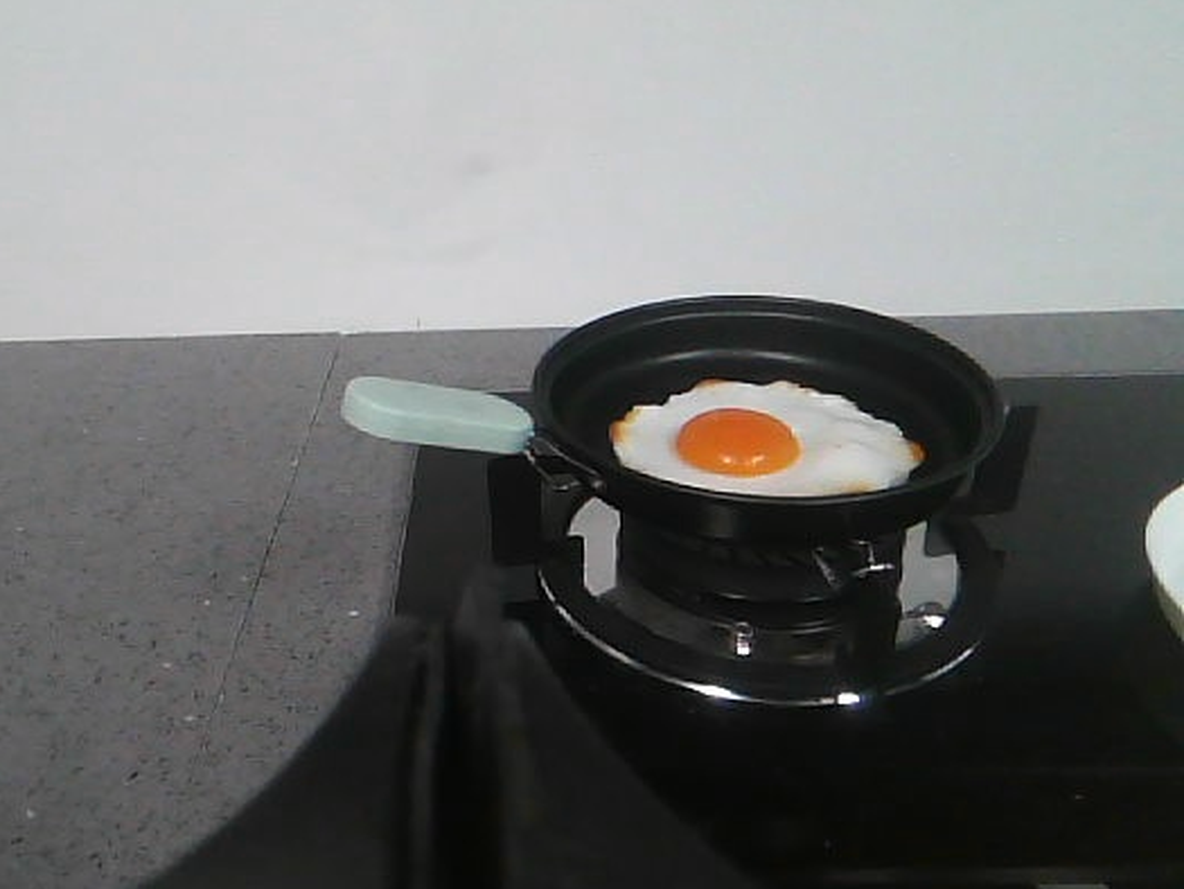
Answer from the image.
length the pale green handle please
Answer: 2.4 in
Compute the depth of the pale green handle in camera coordinates.
Answer: 13.3 in
